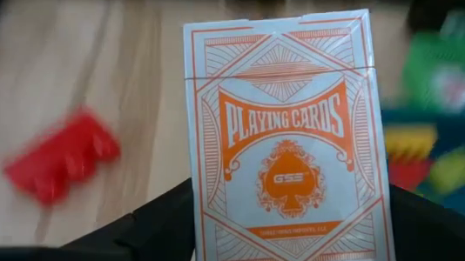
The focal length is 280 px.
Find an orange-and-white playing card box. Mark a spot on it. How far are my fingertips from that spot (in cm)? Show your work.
Where the fingertips would meet: at (291, 191), depth ≈ 10.9 cm
Orange-and-white playing card box: at (289, 163), depth ≈ 9.0 cm
Forward = object depth − fingertip depth = 9.0 − 10.9 = -1.9 cm
Right of the fingertips ≈ -0.2 cm
Down from the fingertips ≈ -1.2 cm
Straight-line distance = √(forward² + right² + down²) = √((-1.9)² + (-0.2)² + (-1.2)²) = 2.3 cm
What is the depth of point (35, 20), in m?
0.396
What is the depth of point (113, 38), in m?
0.393
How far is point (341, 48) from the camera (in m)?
0.092
